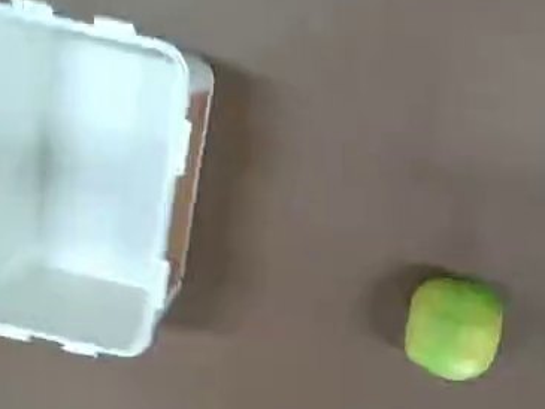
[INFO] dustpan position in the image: Dustpan not found.
[INFO] the surface at [433, 178] observed depth: 18.4 in.
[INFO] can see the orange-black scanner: Nope.
